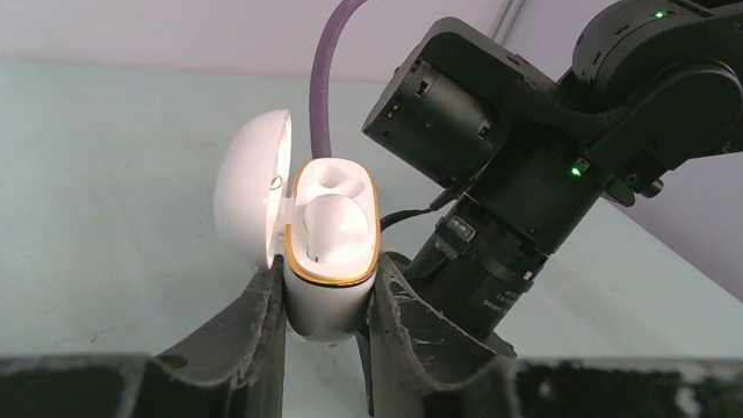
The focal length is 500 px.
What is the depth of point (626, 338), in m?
0.503
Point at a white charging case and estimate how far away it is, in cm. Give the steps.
Location: (312, 225)
Endpoints: (237, 133), (368, 297)
Size in the image = sqrt((368 - 237)^2 + (297 - 133)^2) = 210 px
True size ≈ 5.0 cm
Depth = focal length * true size / size in the image = 500 * 5.0 / 210 = 11.9 cm
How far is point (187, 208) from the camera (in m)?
0.447
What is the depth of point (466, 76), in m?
0.228
